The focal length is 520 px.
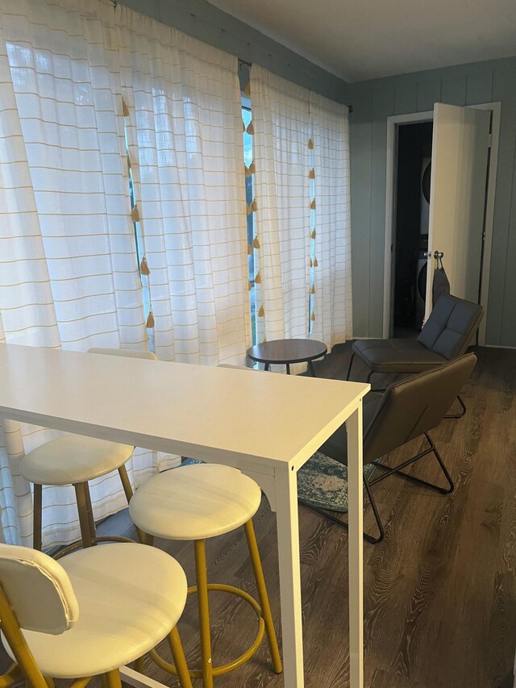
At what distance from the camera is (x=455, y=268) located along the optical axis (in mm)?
4848

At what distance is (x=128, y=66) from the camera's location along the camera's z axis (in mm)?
2445

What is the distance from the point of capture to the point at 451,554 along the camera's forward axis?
2.12m

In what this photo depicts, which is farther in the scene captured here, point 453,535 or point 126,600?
point 453,535

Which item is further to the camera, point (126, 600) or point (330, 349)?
point (330, 349)

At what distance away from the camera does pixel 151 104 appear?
262cm

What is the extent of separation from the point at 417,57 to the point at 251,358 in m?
3.32

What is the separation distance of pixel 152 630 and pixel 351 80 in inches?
214

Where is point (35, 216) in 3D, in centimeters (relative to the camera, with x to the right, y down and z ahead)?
(-87, -50, 202)

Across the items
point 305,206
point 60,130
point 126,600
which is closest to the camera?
point 126,600

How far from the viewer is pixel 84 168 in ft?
7.45

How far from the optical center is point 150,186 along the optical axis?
8.64ft

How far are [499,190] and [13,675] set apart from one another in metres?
5.19

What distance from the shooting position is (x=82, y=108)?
224 cm

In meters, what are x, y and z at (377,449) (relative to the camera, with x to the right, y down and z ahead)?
(0.48, 0.43, 2.09)

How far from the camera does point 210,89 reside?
3.09 meters

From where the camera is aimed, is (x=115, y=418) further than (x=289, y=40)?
No

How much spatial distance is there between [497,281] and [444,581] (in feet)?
12.5

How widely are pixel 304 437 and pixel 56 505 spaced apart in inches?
64.3

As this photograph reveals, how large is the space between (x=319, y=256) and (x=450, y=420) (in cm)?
204

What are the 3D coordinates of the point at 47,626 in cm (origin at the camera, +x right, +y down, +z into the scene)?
(-34, 46, 84)

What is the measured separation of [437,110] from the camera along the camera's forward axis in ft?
14.0

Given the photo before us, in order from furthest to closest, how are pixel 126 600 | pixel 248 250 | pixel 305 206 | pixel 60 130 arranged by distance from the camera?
pixel 305 206 > pixel 248 250 > pixel 60 130 > pixel 126 600
